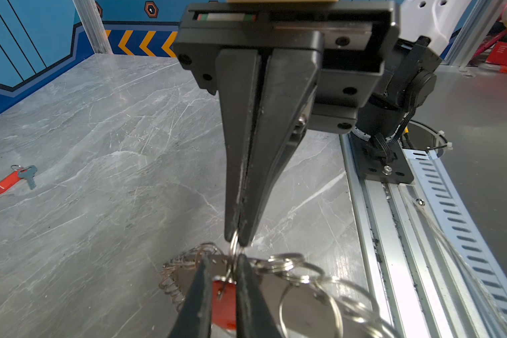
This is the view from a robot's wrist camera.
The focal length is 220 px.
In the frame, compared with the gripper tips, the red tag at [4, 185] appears higher.
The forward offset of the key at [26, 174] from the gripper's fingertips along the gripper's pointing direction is 24.0 centimeters.
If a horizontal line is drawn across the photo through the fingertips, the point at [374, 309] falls below it.
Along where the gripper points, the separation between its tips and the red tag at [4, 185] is 22.0 centimeters.
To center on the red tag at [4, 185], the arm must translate left.
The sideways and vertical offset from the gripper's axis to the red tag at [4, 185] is 33.3 centimeters to the left and 12.6 centimeters down.
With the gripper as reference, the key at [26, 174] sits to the left.
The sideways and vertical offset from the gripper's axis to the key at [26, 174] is 31.2 centimeters to the left and 12.1 centimeters down.
